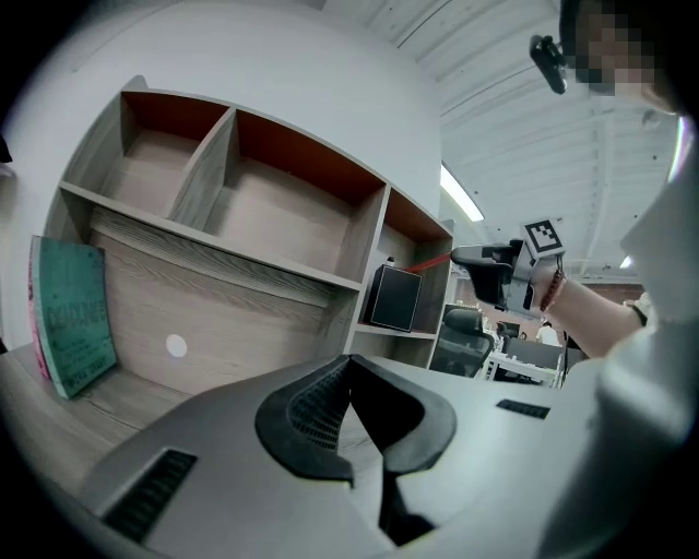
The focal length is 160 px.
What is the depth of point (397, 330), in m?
0.302
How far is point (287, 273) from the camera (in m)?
0.322
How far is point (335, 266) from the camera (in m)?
0.391
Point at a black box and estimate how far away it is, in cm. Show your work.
Position in the image: (395, 298)
Edges: (386, 327), (400, 270)
Apparent size = √((400 - 386)² + (327 - 270)²) = 59 px
True size ≈ 11.4 cm
Depth = focal length · true size / apparent size = 160 · 11.4 / 59 = 30.9 cm
